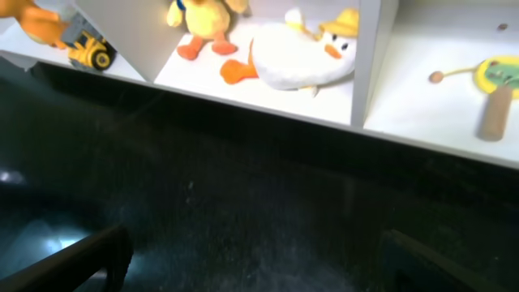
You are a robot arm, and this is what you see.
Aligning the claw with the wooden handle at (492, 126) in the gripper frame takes 21.7 cm right and 2.5 cm down.
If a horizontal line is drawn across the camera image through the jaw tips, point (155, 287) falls below it.
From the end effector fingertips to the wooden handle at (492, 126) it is 27.0 cm.
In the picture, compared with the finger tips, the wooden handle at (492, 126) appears higher.
